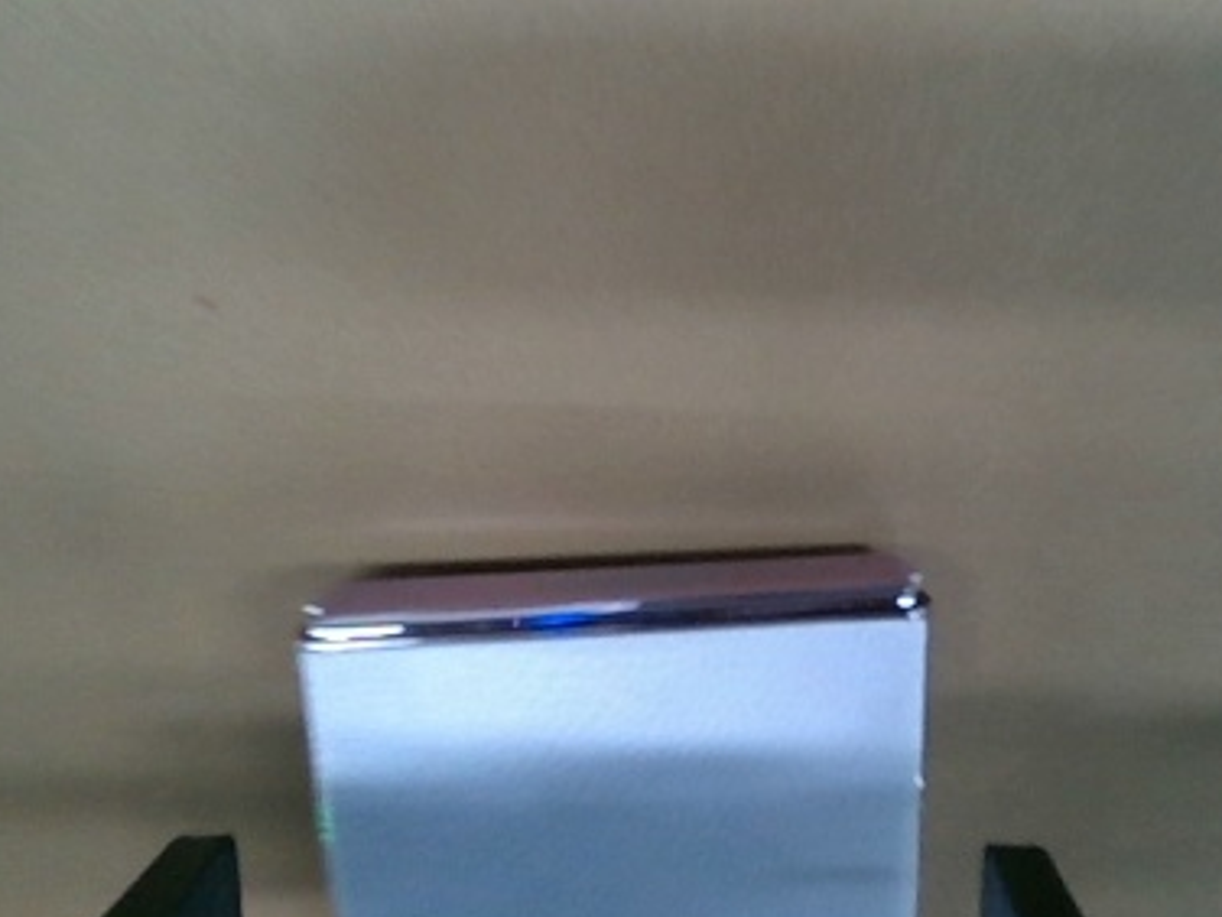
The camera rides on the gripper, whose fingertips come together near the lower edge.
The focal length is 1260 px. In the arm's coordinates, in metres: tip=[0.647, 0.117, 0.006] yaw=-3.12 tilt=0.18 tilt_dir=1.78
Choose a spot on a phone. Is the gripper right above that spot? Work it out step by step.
Phone: pixel (612, 889)
Spot straight below the gripper: (624, 876)
Offset right in the image ≈ -0.001 m
Offset up in the image ≈ 0.000 m
Image right, in the arm's axes = (cos(yaw), sin(yaw)) = (cos(-3.12), sin(-3.12)) = (-1.000, -0.022)
Image up, in the arm's axes = (-sin(yaw), cos(yaw)) = (0.022, -1.000)
Move = offset right · image right + offset up · image up = -0.001 · (-1.000, -0.022) + 0.000 · (0.022, -1.000) = (0.001, 0.000) m
Goal = tip + move = (0.647, 0.117) + (0.001, 0.000) = (0.648, 0.117) m
Length of the move = √(0.001² + 0.000²) = 0.001 m
Lined up (within 0.02 m)? 0.001 < 0.02, so yes
